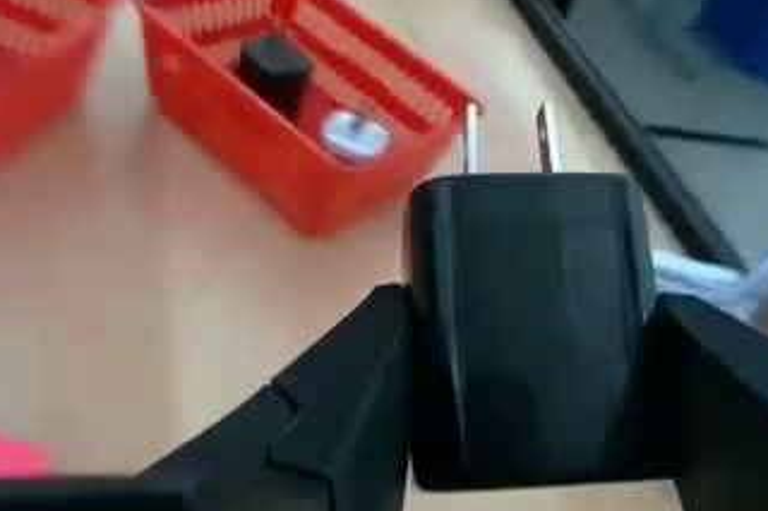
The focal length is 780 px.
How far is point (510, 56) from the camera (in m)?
0.598
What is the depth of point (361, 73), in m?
0.440
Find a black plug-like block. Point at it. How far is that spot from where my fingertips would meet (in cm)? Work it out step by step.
Where the fingertips would meet: at (529, 320), depth ~ 10.9 cm
Black plug-like block: at (529, 322), depth ~ 9.2 cm
Forward = object depth - fingertip depth = 9.2 - 10.9 = -1.7 cm
Right of the fingertips ~ -0.2 cm
Down from the fingertips ~ -0.3 cm
Distance = sqrt(forward**2 + right**2 + down**2) = sqrt((-1.7)**2 + (-0.2)**2 + (-0.3)**2) = 1.7 cm
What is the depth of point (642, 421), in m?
0.091
